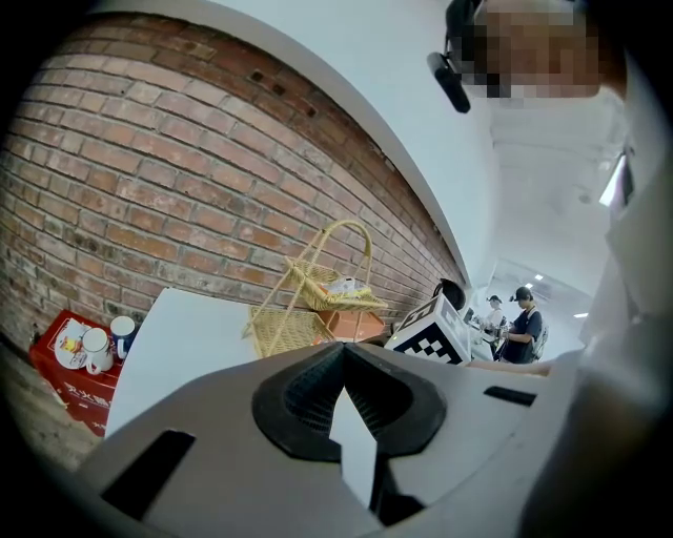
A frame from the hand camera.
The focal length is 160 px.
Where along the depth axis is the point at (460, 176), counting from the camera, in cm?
69.2
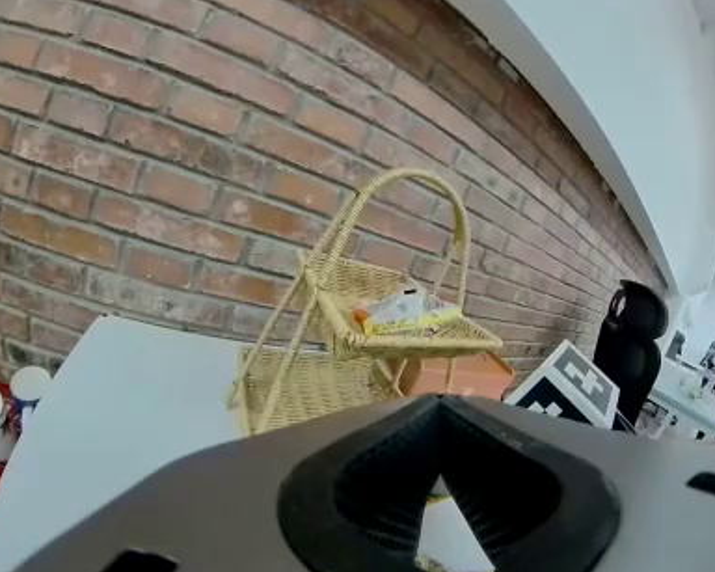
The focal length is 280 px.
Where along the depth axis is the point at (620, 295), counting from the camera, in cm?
70.0
